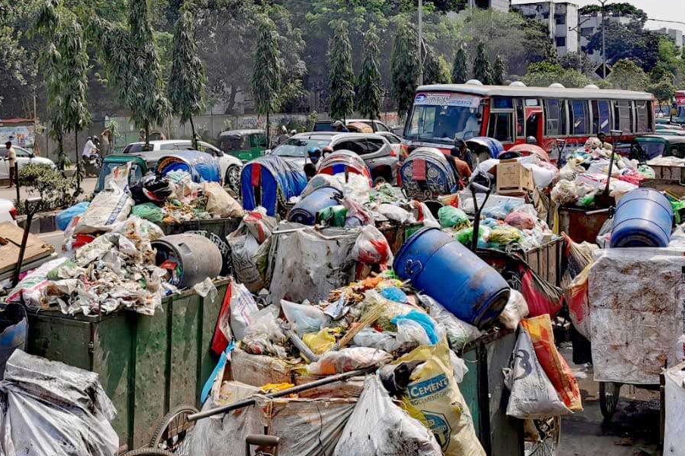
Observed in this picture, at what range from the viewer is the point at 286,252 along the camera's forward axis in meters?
6.93

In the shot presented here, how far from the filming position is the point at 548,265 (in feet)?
29.9

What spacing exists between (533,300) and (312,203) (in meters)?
2.24

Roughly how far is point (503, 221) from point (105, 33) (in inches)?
884

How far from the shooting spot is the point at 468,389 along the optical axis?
18.6 ft

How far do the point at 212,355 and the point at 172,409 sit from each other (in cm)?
49

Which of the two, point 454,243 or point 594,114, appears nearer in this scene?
point 454,243

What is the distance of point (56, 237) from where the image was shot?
16151mm

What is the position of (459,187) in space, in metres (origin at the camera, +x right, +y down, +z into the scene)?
(2.03, -0.72, 15.99)

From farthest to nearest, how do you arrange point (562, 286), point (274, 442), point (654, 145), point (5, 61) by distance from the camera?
point (5, 61) → point (654, 145) → point (562, 286) → point (274, 442)

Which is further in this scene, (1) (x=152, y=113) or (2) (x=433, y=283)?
(1) (x=152, y=113)

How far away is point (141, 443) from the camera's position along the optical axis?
19.1ft

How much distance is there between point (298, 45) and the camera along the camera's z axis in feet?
157

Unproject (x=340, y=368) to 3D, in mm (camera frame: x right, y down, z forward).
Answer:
(-11, 735, 4846)

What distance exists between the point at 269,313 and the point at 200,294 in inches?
20.2

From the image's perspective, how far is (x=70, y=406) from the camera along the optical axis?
15.0ft

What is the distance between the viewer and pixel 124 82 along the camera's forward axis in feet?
93.4

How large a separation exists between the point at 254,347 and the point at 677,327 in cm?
335

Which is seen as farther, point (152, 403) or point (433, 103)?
point (433, 103)

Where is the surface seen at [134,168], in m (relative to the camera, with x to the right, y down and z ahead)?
(-3.17, -0.91, 13.70)

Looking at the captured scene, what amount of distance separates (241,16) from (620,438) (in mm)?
41064

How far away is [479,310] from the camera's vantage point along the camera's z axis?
5.90 meters

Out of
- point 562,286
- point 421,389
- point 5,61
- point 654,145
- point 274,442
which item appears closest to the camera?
point 274,442
